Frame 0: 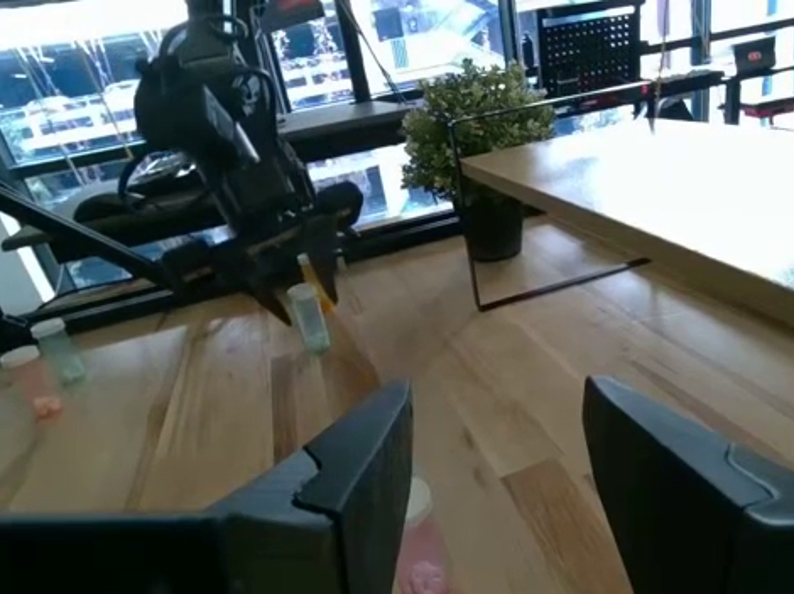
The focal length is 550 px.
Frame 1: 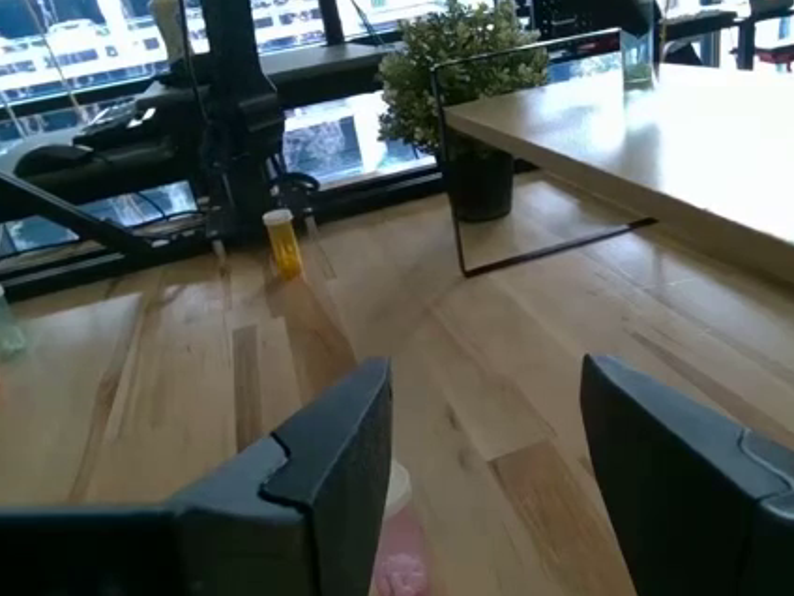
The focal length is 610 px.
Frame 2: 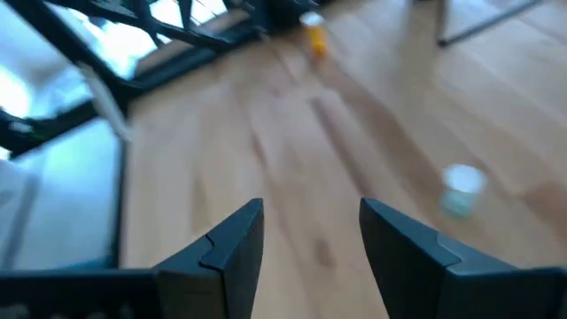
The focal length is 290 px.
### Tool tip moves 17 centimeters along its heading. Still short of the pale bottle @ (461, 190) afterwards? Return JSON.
{"estimate": false}

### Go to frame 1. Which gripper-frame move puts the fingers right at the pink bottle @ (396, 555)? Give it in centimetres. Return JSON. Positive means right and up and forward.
{"right_cm": -3.0, "up_cm": -16.7, "forward_cm": 12.3}

